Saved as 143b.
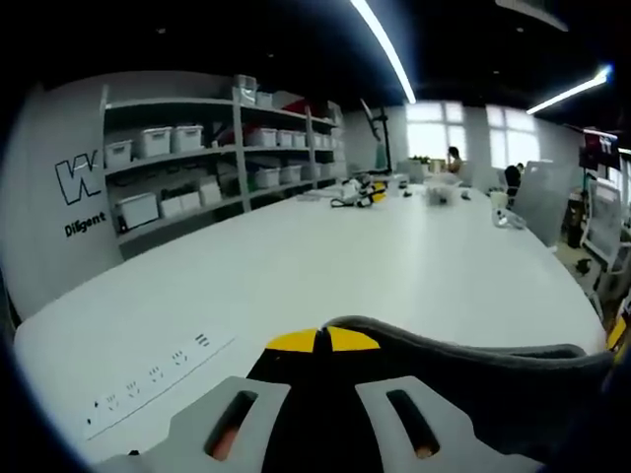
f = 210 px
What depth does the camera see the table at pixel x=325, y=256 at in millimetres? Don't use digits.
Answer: four hundred thirty-five millimetres
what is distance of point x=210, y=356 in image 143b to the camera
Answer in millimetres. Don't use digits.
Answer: one hundred ninety-one millimetres
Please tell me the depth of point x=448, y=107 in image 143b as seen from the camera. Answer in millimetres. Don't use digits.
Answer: three thousand nine hundred ten millimetres
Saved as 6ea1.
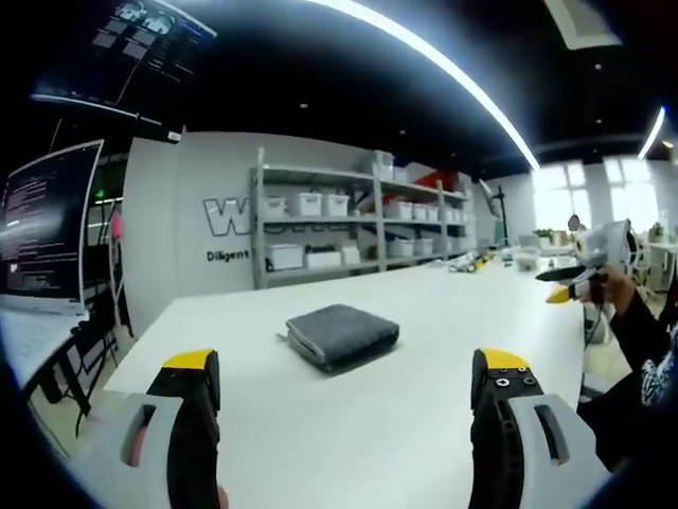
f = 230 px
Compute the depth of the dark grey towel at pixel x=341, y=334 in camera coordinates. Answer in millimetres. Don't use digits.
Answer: three hundred seventy-one millimetres
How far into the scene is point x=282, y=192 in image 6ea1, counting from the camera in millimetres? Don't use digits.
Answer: two thousand seven hundred eighty-five millimetres
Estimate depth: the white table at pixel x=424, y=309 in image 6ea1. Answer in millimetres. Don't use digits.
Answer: six hundred ten millimetres
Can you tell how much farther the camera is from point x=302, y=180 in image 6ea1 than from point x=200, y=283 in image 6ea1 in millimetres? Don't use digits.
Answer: four hundred seventy-one millimetres
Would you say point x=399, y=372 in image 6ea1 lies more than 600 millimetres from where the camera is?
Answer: no
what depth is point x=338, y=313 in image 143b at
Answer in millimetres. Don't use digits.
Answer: two hundred sixty millimetres
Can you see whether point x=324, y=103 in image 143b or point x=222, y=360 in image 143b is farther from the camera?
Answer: point x=324, y=103 in image 143b
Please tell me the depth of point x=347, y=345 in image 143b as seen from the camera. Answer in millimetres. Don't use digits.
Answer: eighty-six millimetres
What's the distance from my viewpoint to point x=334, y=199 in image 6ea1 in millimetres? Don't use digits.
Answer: two thousand four hundred eighty-three millimetres
